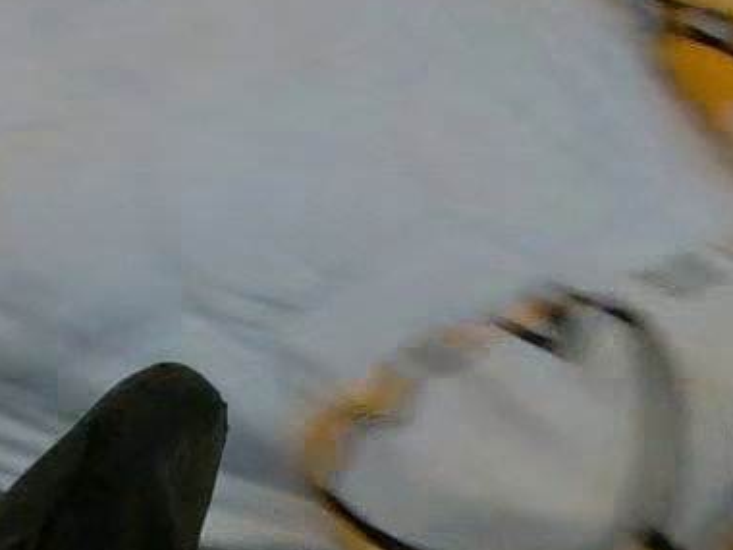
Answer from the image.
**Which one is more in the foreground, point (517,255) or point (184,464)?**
point (184,464)

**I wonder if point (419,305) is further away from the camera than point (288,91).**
no

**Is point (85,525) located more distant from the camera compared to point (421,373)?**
no

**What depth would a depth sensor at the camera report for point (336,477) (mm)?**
256 mm

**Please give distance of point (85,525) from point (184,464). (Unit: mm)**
20 mm

